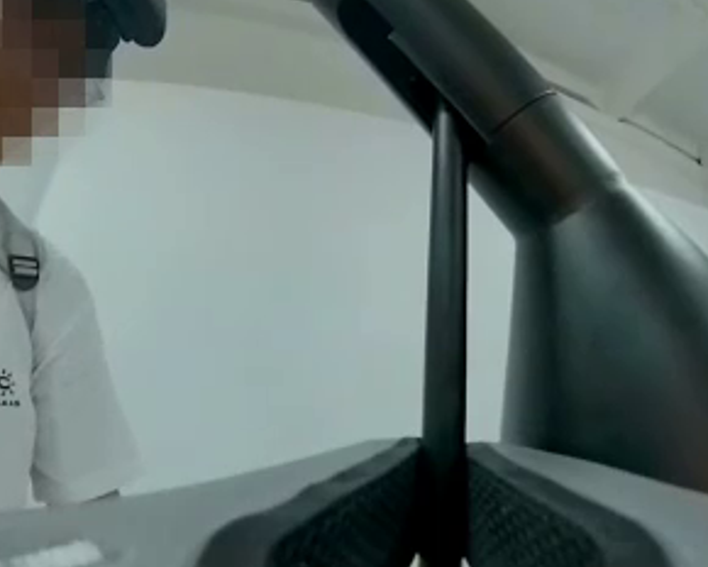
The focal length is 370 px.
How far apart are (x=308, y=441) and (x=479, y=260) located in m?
1.006

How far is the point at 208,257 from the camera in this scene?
53.28 inches

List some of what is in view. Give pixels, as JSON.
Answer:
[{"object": "shade", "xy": [699, 358]}]

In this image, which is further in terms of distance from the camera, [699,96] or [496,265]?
[699,96]

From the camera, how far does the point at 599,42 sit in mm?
1882

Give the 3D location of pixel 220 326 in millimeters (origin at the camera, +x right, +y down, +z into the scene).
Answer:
(-466, 149, 1297)

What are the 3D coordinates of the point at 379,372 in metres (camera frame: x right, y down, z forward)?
(0.088, 0.327, 1.340)

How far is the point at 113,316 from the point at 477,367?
53.78 inches

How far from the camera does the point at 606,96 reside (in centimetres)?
216.1

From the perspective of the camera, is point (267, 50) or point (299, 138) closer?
point (299, 138)

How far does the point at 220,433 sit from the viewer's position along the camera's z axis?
1.204 meters

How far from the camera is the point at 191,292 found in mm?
1311

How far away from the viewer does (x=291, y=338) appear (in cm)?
132.6

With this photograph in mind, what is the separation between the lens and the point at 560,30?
1922mm

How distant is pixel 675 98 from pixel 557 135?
341.3 centimetres

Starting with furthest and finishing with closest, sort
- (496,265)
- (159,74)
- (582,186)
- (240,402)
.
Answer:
(159,74) → (496,265) → (240,402) → (582,186)

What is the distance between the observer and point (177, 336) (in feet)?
4.140

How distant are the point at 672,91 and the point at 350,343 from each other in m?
3.074
